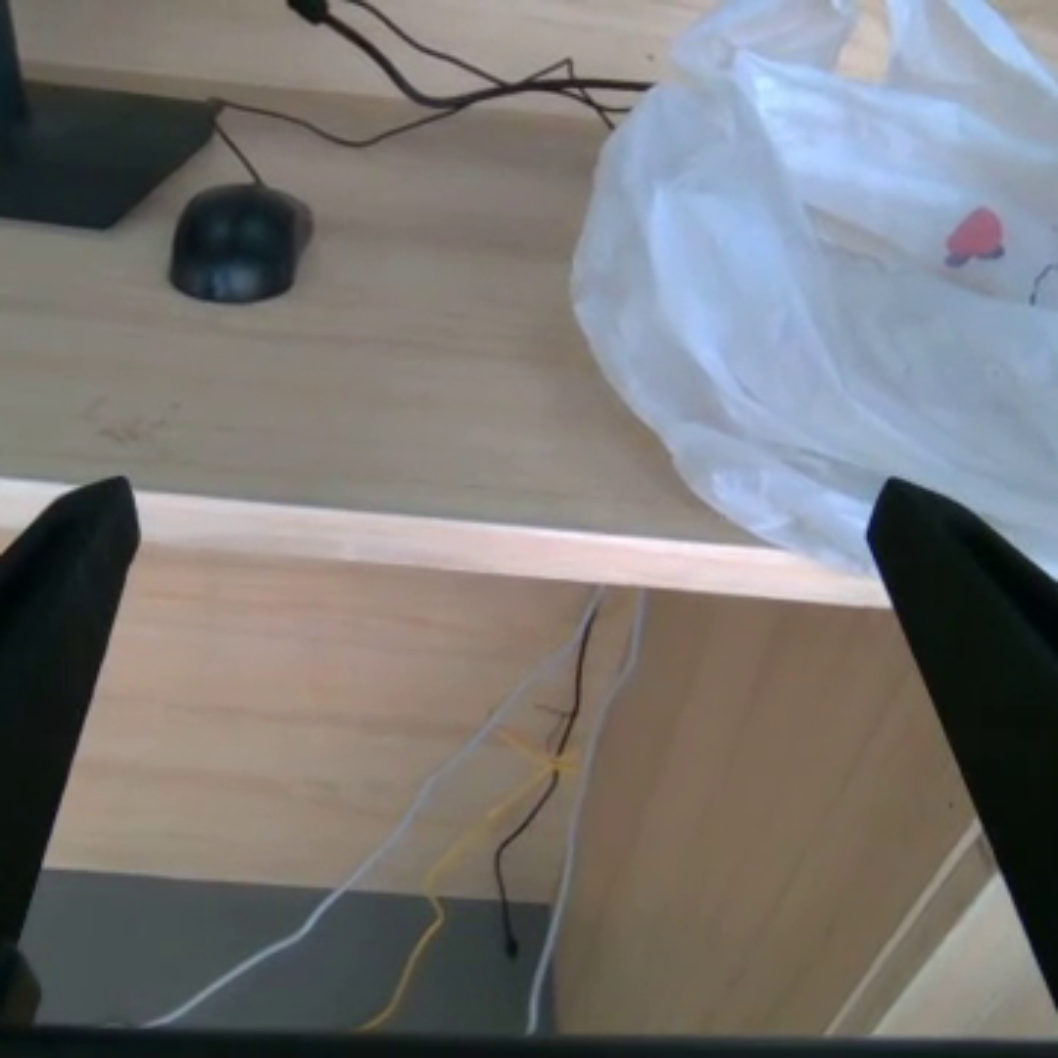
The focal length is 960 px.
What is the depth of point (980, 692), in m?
0.105
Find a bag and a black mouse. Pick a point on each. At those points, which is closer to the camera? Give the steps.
Bag: pixel (921, 289), depth ≈ 24.4 cm
Black mouse: pixel (242, 236), depth ≈ 39.7 cm
Comparison: 24.4 < 39.7
Closer: bag
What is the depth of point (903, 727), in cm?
46.3
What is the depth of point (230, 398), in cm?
33.0
